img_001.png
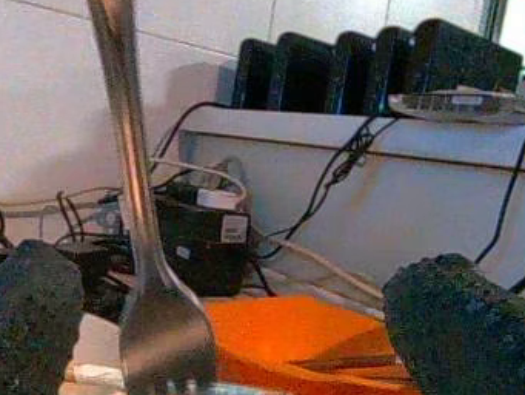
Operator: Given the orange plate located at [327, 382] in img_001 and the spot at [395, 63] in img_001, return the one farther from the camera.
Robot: It's the spot at [395, 63] in img_001.
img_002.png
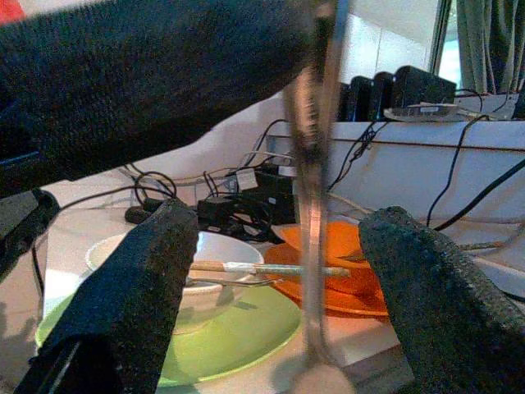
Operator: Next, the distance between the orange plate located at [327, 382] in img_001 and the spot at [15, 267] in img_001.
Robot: It comes to 30.1 cm.
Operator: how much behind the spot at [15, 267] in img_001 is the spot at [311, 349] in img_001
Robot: It's 42.4 cm deeper.
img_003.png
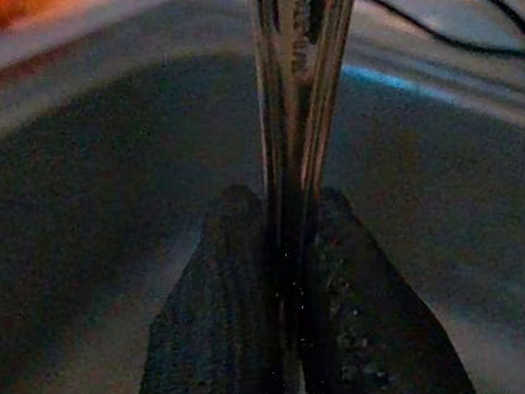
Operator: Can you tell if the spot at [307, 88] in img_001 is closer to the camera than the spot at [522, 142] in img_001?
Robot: Nope.
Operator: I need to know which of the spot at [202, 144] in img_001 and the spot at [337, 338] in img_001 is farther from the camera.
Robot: I think the spot at [202, 144] in img_001.
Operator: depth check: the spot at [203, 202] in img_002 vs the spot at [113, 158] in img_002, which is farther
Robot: The spot at [203, 202] in img_002 is deeper.
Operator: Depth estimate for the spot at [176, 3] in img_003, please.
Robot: I'd say 33.8 cm.
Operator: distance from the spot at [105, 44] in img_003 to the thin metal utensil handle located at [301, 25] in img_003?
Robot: It comes to 23.6 cm.
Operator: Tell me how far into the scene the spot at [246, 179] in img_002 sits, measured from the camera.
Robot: About 73.6 cm from the camera.
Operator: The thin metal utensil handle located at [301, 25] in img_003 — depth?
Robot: About 7.1 cm from the camera.
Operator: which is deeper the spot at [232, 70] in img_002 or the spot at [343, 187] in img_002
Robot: The spot at [343, 187] in img_002 is the farther one.
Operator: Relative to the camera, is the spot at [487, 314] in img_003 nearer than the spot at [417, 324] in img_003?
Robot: Nope.
